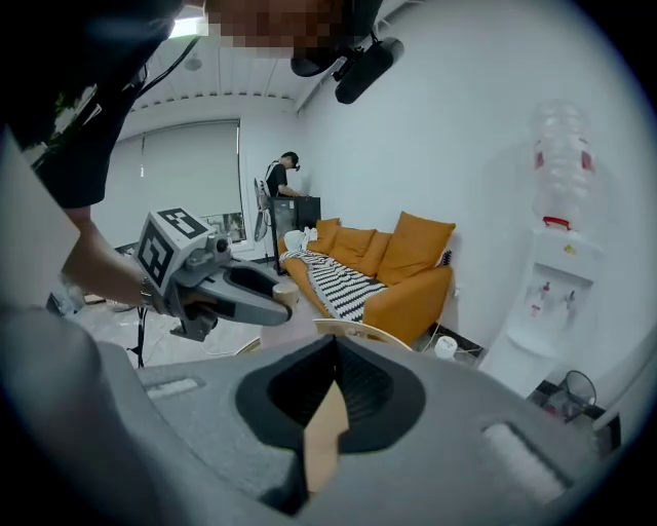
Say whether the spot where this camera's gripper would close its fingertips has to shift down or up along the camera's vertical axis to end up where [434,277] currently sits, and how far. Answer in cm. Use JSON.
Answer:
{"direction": "down", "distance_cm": 3.9}

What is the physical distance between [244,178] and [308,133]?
1.366 meters

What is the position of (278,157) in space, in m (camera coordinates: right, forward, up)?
(-0.970, 2.467, 1.906)

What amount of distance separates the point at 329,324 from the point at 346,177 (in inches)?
64.13

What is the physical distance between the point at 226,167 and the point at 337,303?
2993 mm

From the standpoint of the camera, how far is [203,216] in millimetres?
2255

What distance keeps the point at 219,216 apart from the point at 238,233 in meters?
0.482

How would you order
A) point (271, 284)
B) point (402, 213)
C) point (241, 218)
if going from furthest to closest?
point (241, 218)
point (402, 213)
point (271, 284)

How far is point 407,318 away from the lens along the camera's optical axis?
2.262 ft

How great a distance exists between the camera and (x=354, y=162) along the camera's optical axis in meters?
1.489

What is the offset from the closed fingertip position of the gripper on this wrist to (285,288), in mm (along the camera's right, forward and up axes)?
(-45, 67, 22)

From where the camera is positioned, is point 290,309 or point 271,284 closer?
point 290,309

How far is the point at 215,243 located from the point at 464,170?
1.179 meters

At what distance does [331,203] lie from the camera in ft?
6.739

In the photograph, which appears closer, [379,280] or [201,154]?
[379,280]

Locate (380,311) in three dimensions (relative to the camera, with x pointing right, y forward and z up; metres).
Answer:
(0.190, 0.572, -0.197)

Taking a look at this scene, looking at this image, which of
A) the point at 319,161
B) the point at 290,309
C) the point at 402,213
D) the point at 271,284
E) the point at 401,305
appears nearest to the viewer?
the point at 290,309

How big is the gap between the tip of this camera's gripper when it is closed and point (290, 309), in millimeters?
67

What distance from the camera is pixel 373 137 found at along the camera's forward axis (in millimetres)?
1194

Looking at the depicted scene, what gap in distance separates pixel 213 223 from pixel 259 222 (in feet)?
3.684

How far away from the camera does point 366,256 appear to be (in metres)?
1.236

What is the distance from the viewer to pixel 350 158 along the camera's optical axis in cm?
153.1

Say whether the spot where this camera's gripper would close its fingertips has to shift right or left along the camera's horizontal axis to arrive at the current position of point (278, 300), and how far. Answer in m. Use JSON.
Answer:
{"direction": "left", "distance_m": 0.052}

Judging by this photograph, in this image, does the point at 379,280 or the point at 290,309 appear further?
the point at 379,280

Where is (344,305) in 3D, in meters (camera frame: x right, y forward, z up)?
(0.074, 0.856, -0.252)

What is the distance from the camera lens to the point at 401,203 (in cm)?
112.8

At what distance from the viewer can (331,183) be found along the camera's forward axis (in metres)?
1.954
